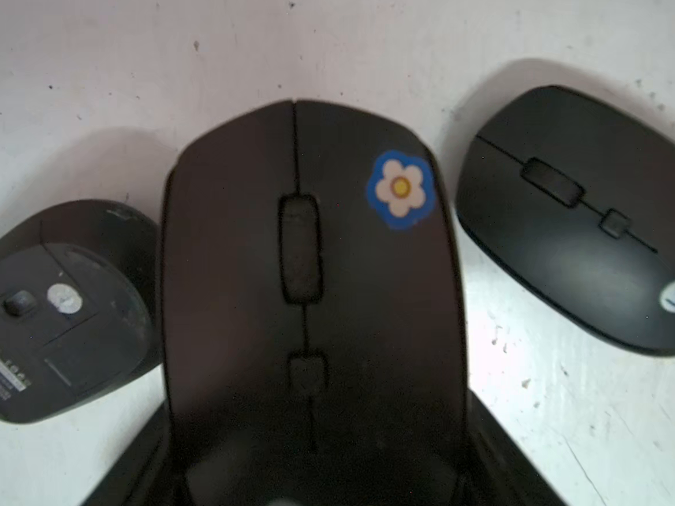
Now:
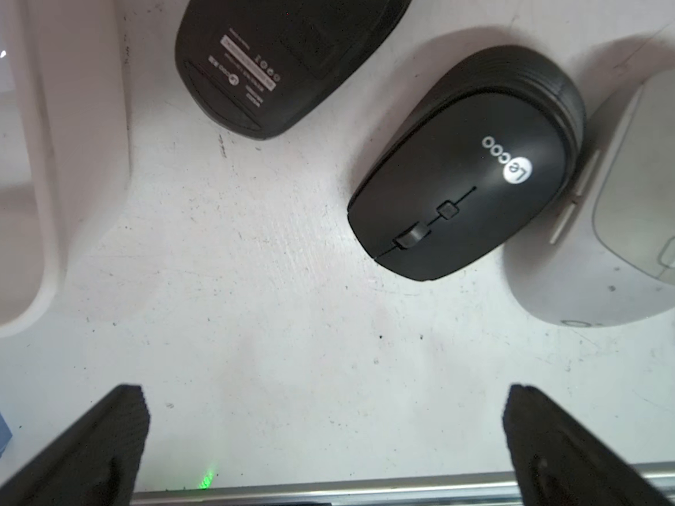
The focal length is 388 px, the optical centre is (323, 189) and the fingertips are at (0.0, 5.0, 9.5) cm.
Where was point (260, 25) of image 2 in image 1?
[12, 338]
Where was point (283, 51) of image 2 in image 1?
[37, 363]
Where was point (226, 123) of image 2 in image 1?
out of view
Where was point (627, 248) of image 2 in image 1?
out of view
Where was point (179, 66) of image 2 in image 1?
out of view
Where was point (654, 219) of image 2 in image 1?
out of view
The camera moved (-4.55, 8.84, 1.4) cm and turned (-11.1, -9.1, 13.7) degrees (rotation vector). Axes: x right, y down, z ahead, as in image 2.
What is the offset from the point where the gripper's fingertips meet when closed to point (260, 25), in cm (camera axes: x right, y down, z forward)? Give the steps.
In image 1: (12, 338)
Lens distortion: small
Without the rotation = (12, 338) rotated by (11.1, 9.1, -13.7) degrees = (145, 299)
Disparity in y = 299 − 25 = 274 px
Pixels from centre = 299 − 189 = 110 px
Depth = (focal length × move down − pixels from centre × move ahead) ÷ disparity = (388 × 8.84 − 110 × 1.4) ÷ 274 = (3429.92 − 154) ÷ 274 = 3275.92 ÷ 274 = 12.0 cm
Right of the camera ≈ -2.0 cm
Down from the camera ≈ -4.8 cm
Offset = (right, down, depth) − fingertips = (-2.0, -4.8, 12.0) − (0.0, 5.0, 9.5) = (-2.0, -9.8, 2.5) cm
Between the fingers? no
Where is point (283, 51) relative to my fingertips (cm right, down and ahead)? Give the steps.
In image 1: (37, 363)
Lens distortion: small
Without the rotation = (37, 363) rotated by (11.1, 9.1, -13.7) degrees = (171, 314)
Disparity in y = 314 − 51 = 263 px
Pixels from centre = 314 − 189 = 125 px
Depth = (focal length × move down − pixels from centre × move ahead) ÷ disparity = (388 × 8.84 − 125 × 1.4) ÷ 263 = (3429.92 − 175) ÷ 263 = 3254.92 ÷ 263 = 12.4 cm
Right of the camera ≈ -1.3 cm
Down from the camera ≈ -4.1 cm
Offset = (right, down, depth) − fingertips = (-1.3, -4.1, 12.4) − (0.0, 5.0, 9.5) = (-1.3, -9.1, 2.9) cm
Between the fingers? no
